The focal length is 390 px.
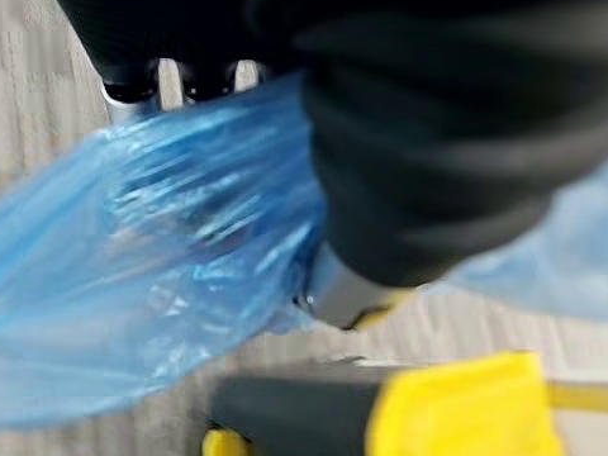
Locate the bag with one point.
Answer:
[126, 252]

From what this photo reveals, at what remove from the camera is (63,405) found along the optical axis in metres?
0.106

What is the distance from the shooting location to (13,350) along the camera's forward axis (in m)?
0.103

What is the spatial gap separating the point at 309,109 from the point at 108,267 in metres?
0.072

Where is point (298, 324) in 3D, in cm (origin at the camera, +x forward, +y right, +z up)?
(12.8, -0.2, -3.2)

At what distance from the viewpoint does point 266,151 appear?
4.12 inches

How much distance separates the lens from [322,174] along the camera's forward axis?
7.7 cm

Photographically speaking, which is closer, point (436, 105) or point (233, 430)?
point (436, 105)

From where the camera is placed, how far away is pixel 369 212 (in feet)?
0.237

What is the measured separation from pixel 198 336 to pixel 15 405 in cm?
5.4

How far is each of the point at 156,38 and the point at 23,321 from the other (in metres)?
0.082

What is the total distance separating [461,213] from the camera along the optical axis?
0.066 m

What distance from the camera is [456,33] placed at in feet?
0.158

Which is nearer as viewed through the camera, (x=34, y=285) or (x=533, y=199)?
(x=533, y=199)

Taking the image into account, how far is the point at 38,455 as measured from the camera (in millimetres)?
466

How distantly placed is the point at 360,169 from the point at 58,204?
0.083 meters

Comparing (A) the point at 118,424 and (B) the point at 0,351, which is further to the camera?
(A) the point at 118,424

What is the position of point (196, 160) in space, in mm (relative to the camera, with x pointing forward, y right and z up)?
(104, -29, 18)
